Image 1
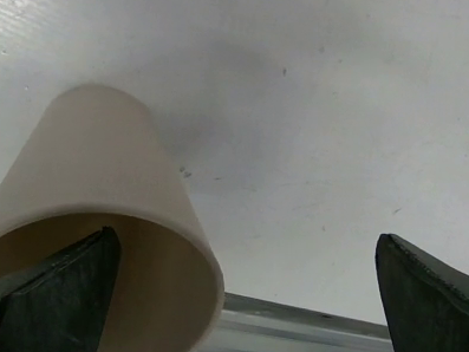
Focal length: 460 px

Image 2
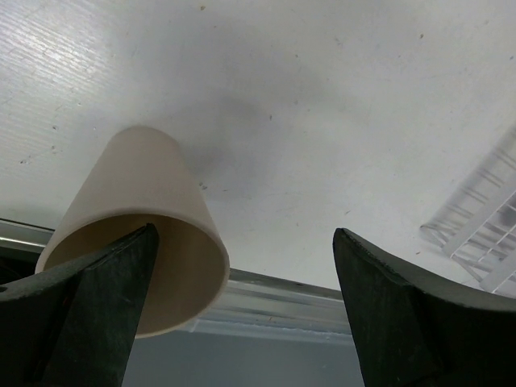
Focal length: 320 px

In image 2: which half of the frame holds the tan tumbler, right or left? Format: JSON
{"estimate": "left"}

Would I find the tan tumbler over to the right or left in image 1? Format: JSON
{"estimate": "left"}

